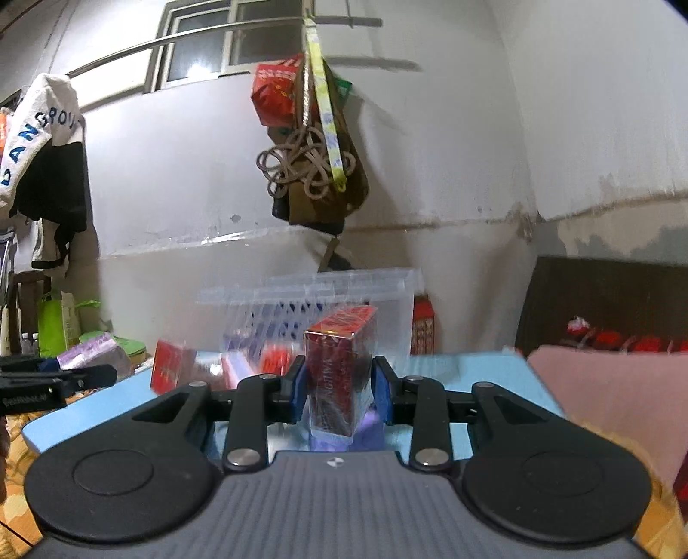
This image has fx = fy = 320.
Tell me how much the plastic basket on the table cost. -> The photo doesn't show what the basket cost, so I can't tell.
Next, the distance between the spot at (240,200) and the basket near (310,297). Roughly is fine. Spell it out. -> eight hundred sixty-three millimetres
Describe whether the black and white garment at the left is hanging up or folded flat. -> The black and white garment is hanging up against the wall.
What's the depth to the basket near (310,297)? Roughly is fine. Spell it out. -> three hundred twenty-four millimetres
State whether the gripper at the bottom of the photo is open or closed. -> Closed around a box
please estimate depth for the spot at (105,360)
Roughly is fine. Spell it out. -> one hundred ninety-seven millimetres
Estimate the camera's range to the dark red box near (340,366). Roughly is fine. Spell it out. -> one hundred nineteen millimetres
